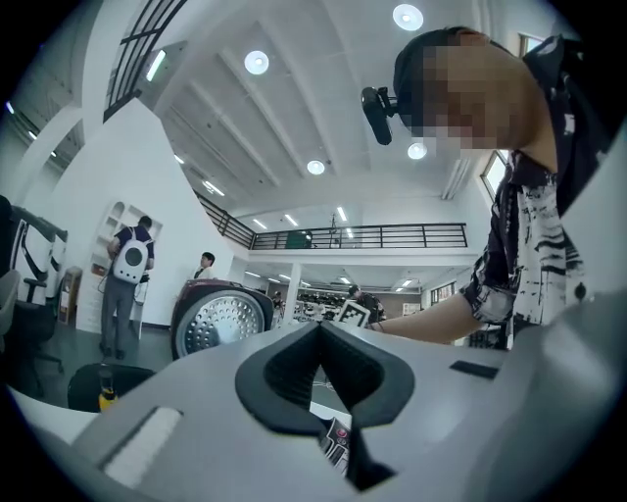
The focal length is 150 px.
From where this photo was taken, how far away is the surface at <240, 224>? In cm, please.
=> 546.3
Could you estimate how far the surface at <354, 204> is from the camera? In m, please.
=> 5.662
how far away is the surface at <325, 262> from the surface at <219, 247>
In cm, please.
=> 292.3
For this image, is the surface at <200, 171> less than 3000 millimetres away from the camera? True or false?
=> false
